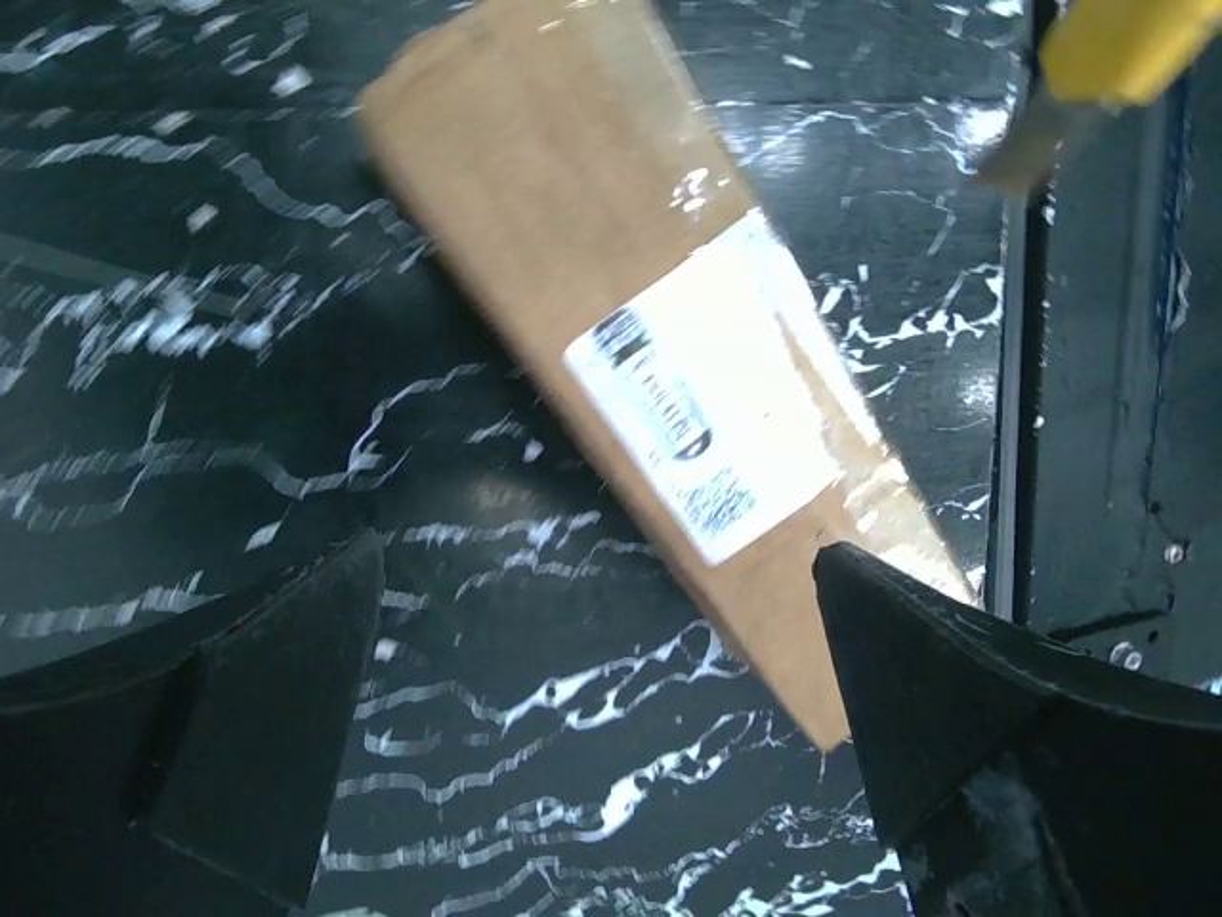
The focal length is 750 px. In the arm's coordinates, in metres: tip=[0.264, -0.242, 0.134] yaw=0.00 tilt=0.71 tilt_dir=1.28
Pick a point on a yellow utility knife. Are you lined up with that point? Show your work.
Yellow utility knife: at (1114, 52)
Where the gripper would land if lowered straight down: (524, 454)
Offset right in the image ≈ 0.059 m
Offset up in the image ≈ 0.084 m
Image right, in the arm's axes = (cos(yaw), sin(yaw)) = (cos(0.00), sin(0.00)) = (1.000, 0.000)
Image up, in the arm's axes = (-sin(yaw), cos(yaw)) = (0.000, 1.000)
Move = offset right * image right + offset up * image up = 0.059 * (1.000, 0.000) + 0.084 * (0.000, 1.000) = (0.059, 0.084) m
New position = tip + move = (0.264, -0.242) + (0.059, 0.084) = (0.323, -0.158) m
Length of the move = sqrt(0.059^2 + 0.084^2) = 0.103 m
Lined up (within 0.02 m)? 0.103 >= 0.02, so no
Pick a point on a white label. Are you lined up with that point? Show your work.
White label: at (684, 371)
Where the gripper would land if lowered straight down: (524, 454)
Offset right in the image ≈ 0.033 m
Offset up in the image ≈ 0.035 m
Image right, in the arm's axes = (cos(yaw), sin(yaw)) = (cos(0.00), sin(0.00)) = (1.000, 0.000)
Image up, in the arm's axes = (-sin(yaw), cos(yaw)) = (0.000, 1.000)
Move = offset right * image right + offset up * image up = 0.033 * (1.000, 0.000) + 0.035 * (0.000, 1.000) = (0.033, 0.035) m
New position = tip + move = (0.264, -0.242) + (0.033, 0.035) = (0.297, -0.207) m
Length of the move = sqrt(0.033^2 + 0.035^2) = 0.048 m
Lined up (within 0.02 m)? 0.048 >= 0.02, so no
